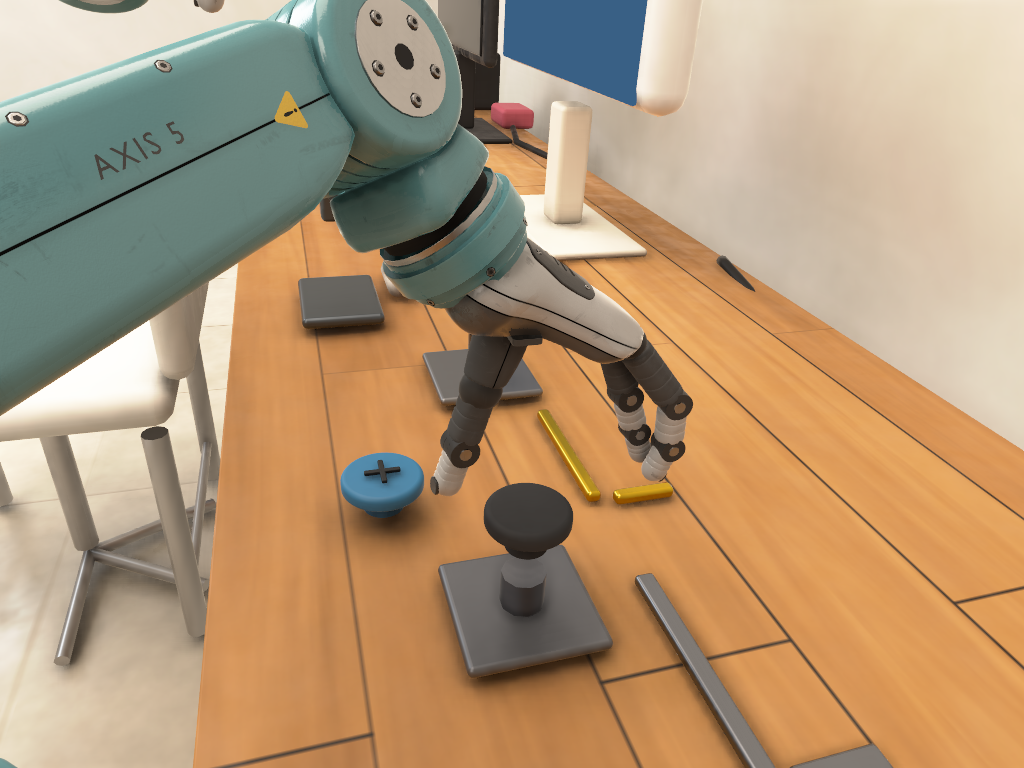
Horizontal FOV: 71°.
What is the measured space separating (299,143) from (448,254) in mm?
78

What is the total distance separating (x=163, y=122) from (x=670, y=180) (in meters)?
1.556

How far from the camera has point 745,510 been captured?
1.858 ft

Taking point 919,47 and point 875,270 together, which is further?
point 875,270

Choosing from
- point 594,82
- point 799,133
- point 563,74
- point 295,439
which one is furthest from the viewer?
point 799,133

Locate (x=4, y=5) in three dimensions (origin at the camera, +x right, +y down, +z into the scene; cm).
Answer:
(-207.8, -155.0, 295.9)

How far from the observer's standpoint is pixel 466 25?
1646 mm

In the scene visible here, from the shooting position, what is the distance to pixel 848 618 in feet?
1.553

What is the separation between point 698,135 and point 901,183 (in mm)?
560

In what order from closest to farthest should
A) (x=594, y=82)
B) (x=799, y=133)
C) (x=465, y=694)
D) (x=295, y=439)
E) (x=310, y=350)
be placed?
(x=465, y=694)
(x=295, y=439)
(x=310, y=350)
(x=594, y=82)
(x=799, y=133)

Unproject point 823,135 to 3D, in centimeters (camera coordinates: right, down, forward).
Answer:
(49.6, -39.6, 115.2)

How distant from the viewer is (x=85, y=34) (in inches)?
121.34

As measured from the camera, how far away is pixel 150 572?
142.9 centimetres

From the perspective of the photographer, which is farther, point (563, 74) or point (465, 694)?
point (563, 74)

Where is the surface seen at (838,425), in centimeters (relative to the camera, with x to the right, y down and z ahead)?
(31.0, 3.9, 68.6)

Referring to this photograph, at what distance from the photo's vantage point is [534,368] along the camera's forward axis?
2.474ft

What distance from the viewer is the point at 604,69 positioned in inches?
35.41

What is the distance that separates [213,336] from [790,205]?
1885 mm

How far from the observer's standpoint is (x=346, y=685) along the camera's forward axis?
41.0 centimetres

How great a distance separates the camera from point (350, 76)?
22.9 centimetres

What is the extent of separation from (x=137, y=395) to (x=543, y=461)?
72.3cm

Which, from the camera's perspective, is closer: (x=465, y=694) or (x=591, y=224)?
(x=465, y=694)

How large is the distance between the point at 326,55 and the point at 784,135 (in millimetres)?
1189
